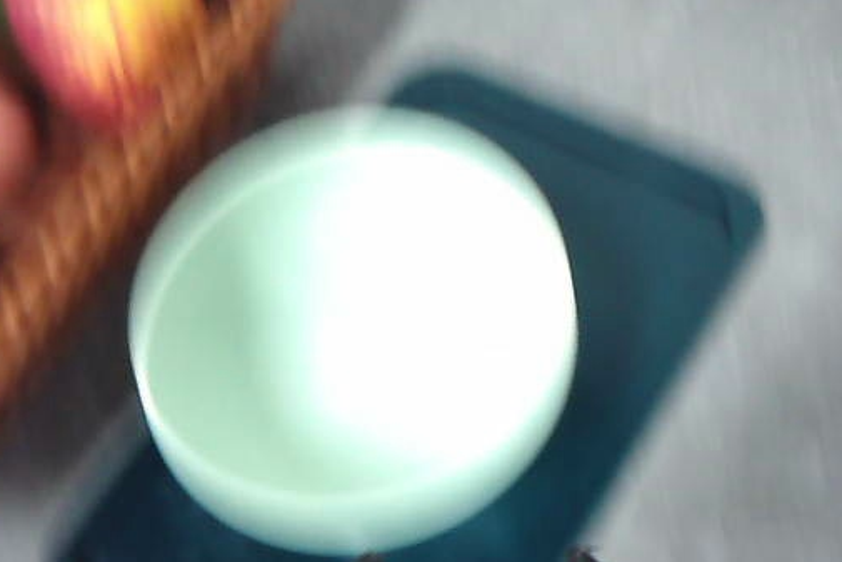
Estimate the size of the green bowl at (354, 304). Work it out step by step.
Physical size ~ 12.9 cm
Opposite edges: (136, 374), (571, 287)
Size in pixels = sqrt((571 - 136)**2 + (374 - 287)**2) = 444 px
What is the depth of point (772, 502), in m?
0.253
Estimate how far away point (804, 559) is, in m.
0.248
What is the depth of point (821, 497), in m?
0.252
